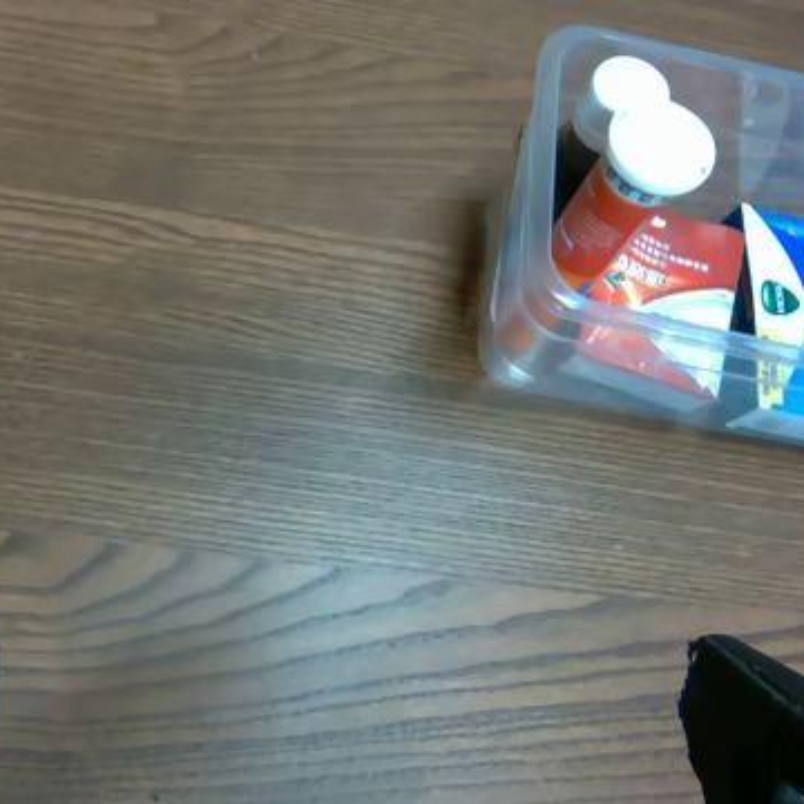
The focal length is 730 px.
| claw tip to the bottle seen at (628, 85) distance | 248 millimetres |
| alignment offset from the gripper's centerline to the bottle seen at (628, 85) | right 106 millimetres / up 61 millimetres |
